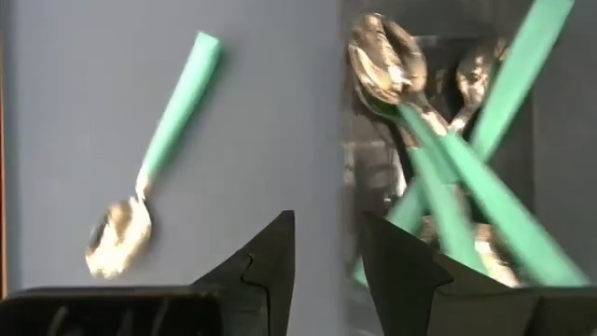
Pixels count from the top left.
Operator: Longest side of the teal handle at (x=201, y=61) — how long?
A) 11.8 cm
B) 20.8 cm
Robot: A
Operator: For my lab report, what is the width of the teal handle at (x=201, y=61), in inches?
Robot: 0.7 in
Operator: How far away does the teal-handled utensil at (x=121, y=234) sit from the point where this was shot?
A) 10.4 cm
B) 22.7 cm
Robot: B
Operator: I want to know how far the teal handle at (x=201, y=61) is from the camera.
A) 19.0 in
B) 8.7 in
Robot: B
